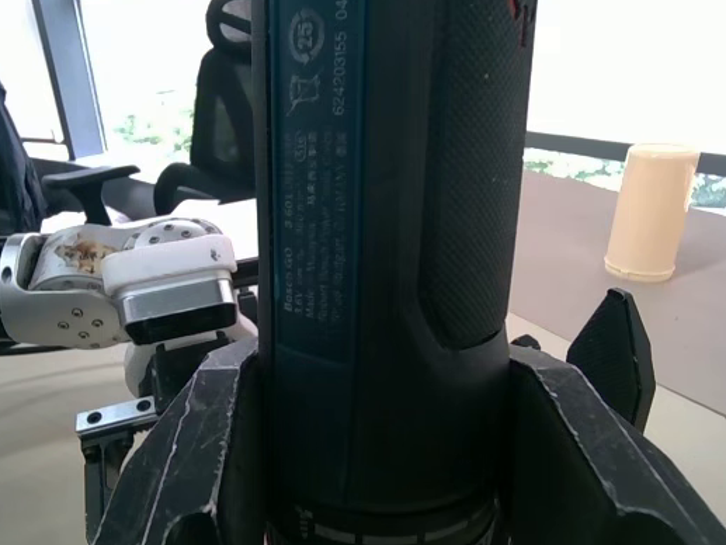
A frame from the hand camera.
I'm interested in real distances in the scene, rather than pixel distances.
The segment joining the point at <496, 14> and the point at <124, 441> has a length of 19.6 cm.
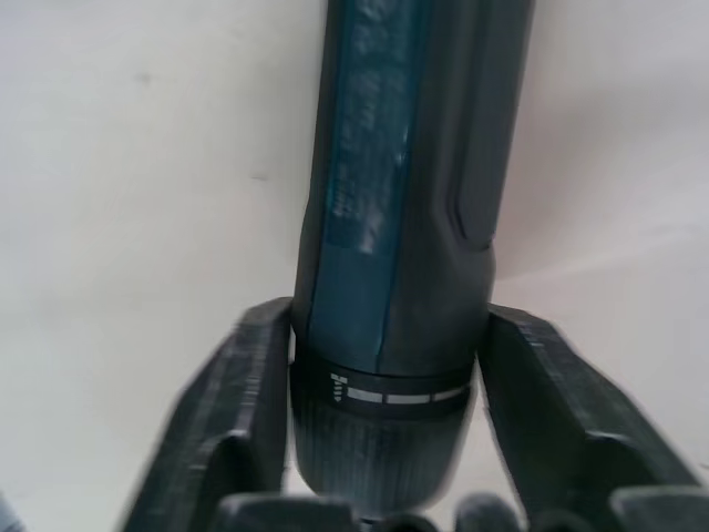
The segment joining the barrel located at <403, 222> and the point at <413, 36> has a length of 2.7 cm.
